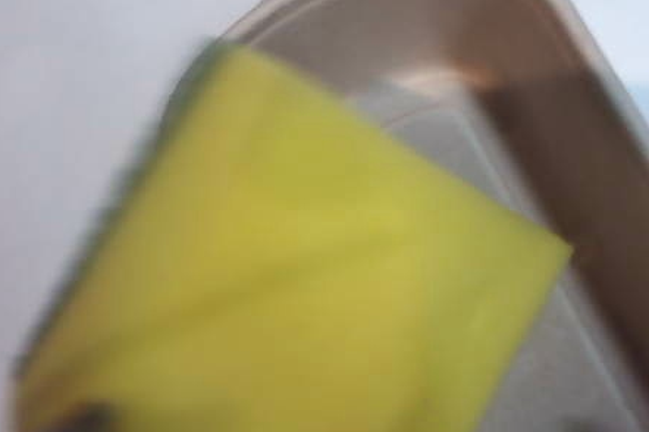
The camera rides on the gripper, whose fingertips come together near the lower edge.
Robot, how far are your fingertips from the box at pixel [627, 237] (centimeters)?
=> 10.3
